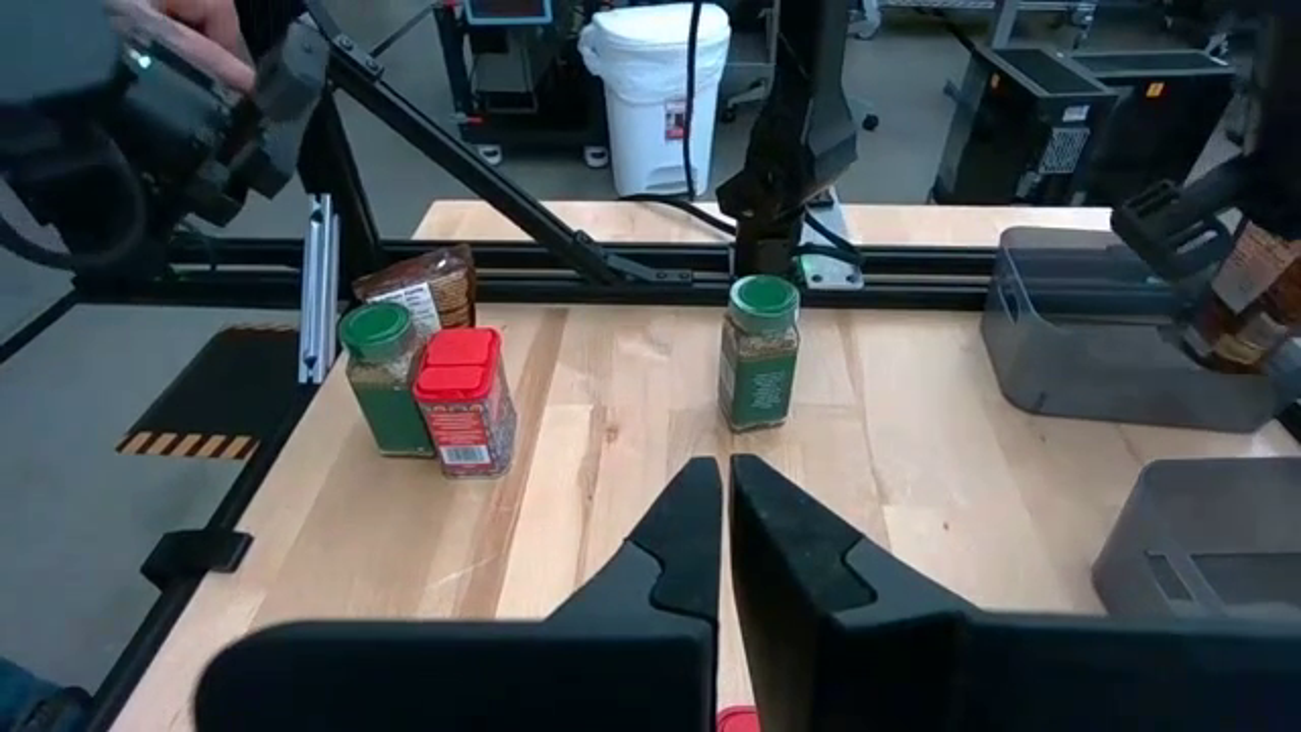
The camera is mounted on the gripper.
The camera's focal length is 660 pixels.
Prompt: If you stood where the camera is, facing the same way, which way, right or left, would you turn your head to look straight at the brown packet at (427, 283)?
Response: left

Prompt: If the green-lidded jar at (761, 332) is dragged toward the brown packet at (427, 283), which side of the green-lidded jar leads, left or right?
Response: left

